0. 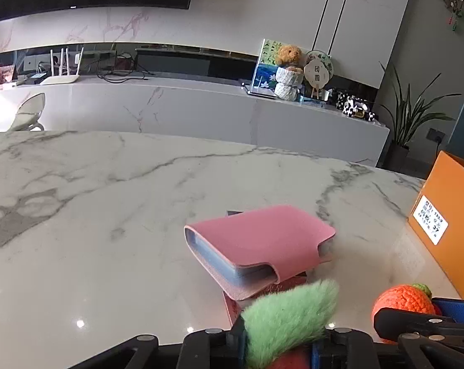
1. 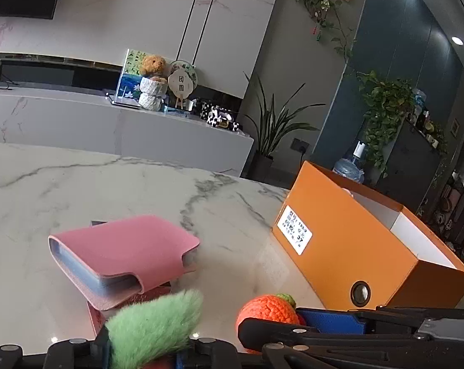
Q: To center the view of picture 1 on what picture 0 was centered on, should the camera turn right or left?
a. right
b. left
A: b. left
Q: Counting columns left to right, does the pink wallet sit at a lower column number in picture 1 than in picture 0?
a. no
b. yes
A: b. yes
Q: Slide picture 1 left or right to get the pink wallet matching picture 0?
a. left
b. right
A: b. right
